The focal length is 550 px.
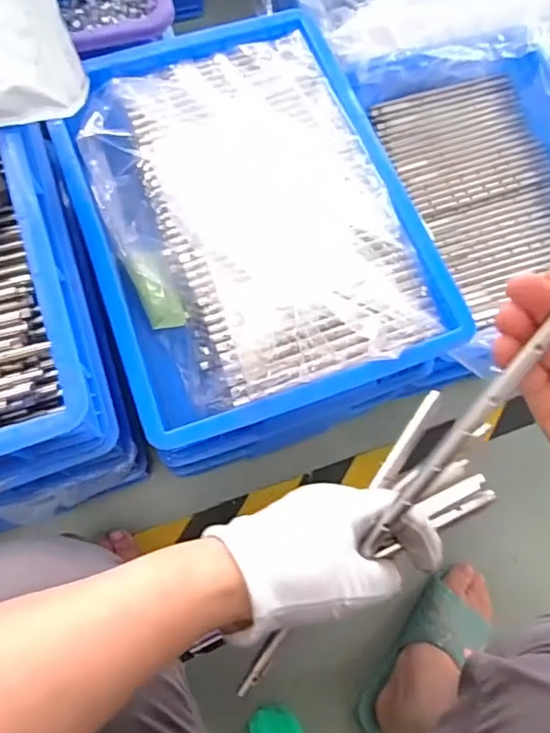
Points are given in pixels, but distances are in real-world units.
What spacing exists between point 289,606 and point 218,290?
0.911ft

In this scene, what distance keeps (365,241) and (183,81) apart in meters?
0.253

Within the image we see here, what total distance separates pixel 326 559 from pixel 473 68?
71.0cm

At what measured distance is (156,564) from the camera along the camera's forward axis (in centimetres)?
26.6

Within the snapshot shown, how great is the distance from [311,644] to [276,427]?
309 millimetres

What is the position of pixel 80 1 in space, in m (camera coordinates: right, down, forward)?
(-0.224, -0.421, 0.603)

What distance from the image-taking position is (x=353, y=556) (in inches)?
11.27

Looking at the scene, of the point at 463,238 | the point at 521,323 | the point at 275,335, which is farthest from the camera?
the point at 463,238

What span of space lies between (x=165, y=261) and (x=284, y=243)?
5.02 inches

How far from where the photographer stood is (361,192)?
52.6cm

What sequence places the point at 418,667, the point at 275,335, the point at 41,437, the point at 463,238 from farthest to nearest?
the point at 463,238, the point at 418,667, the point at 275,335, the point at 41,437

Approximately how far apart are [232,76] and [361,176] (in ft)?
0.578

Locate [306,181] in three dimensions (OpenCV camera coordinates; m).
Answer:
(0.029, -0.180, 0.532)

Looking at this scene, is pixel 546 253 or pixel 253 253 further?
pixel 546 253

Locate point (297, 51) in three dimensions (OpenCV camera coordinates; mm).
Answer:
(23, -333, 572)

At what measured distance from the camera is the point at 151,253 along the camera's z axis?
20.95 inches

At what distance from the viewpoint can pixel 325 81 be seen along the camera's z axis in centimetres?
56.5

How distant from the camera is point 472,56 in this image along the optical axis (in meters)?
0.691

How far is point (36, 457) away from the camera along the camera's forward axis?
1.335 ft

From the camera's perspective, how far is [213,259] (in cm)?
47.5

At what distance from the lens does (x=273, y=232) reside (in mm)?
513

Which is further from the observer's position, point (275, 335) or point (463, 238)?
point (463, 238)
